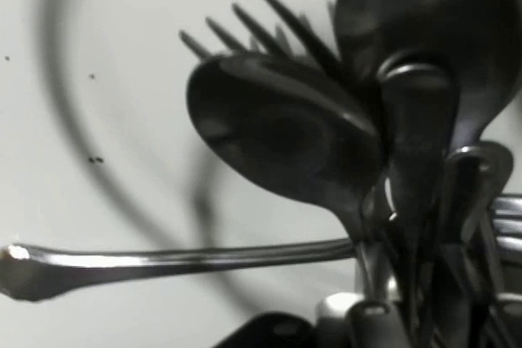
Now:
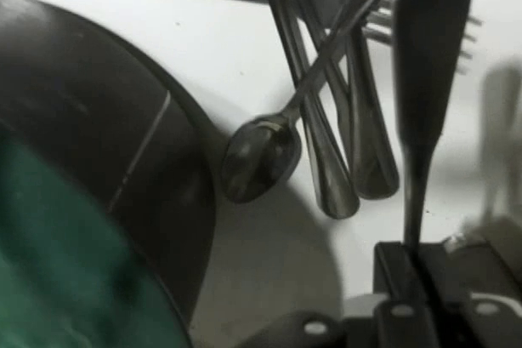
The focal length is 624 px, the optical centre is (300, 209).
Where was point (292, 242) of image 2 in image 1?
out of view
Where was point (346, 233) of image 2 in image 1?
out of view
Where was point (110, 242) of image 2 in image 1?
out of view
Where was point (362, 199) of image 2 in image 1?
out of view
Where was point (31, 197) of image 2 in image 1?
out of view
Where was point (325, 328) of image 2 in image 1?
on the gripper
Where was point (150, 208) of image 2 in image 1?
out of view
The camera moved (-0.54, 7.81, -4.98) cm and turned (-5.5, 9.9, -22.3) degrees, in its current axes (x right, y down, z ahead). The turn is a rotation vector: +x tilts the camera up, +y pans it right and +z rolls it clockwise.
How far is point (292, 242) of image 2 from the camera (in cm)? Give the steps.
Same point in image 1: out of view, so can't triangulate
Estimated depth ≈ 30.9 cm
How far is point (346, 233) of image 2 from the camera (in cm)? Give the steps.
Same point in image 1: out of view, so can't triangulate
Estimated depth ≈ 30.2 cm
